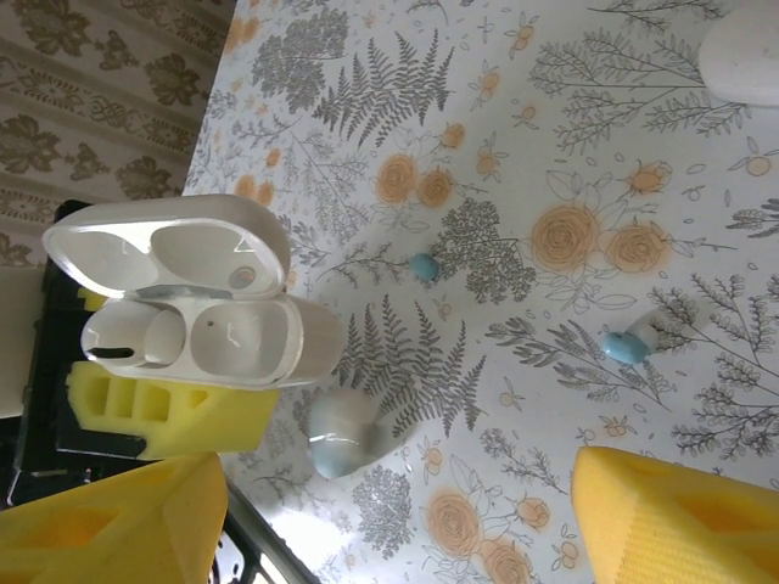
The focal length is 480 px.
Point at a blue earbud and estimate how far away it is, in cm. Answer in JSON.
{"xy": [422, 265], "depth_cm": 33.5}
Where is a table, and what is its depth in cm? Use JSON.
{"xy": [584, 158], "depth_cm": 28.2}
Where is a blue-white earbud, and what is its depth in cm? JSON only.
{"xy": [627, 348], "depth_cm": 24.1}
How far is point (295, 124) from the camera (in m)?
0.474
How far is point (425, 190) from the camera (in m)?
0.357
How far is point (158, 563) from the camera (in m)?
0.069
